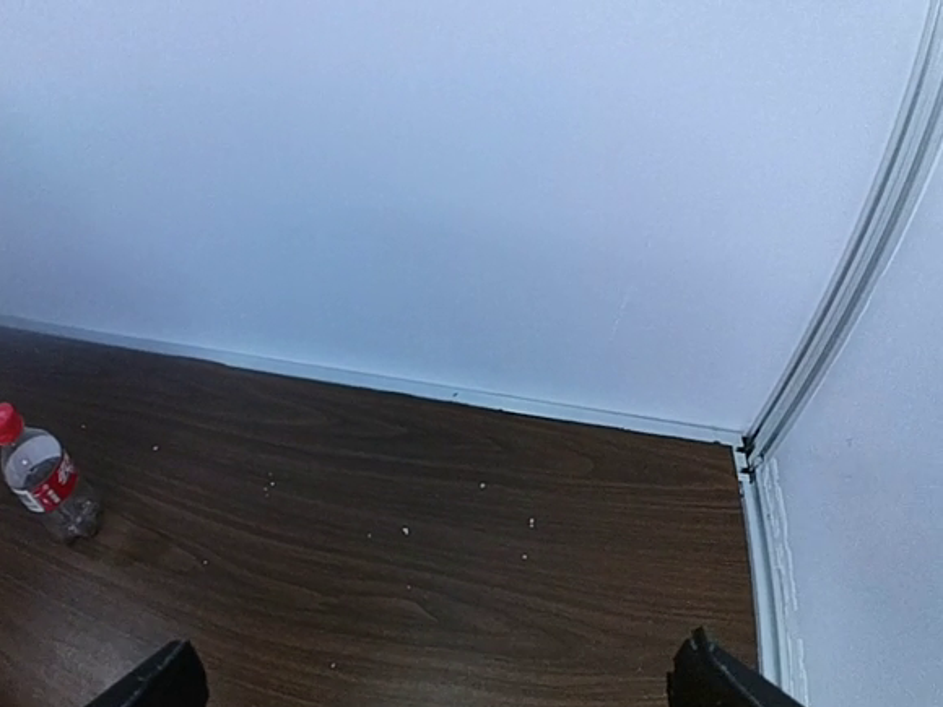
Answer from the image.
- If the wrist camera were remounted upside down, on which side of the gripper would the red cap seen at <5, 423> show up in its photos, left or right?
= right
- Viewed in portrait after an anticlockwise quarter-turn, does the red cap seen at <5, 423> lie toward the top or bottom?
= bottom
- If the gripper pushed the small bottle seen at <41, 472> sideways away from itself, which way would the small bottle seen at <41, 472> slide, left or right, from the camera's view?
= left
